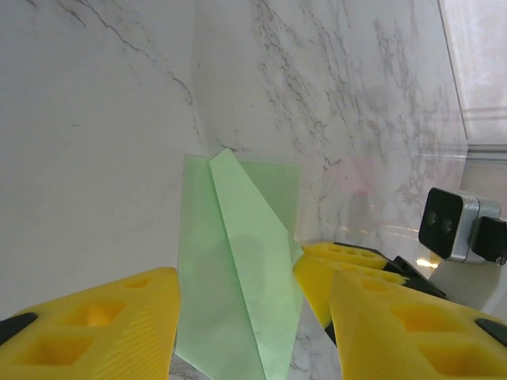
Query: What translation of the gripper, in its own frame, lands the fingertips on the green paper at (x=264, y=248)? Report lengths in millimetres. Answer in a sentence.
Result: It's 5 millimeters right, 57 millimeters down and 84 millimeters forward.
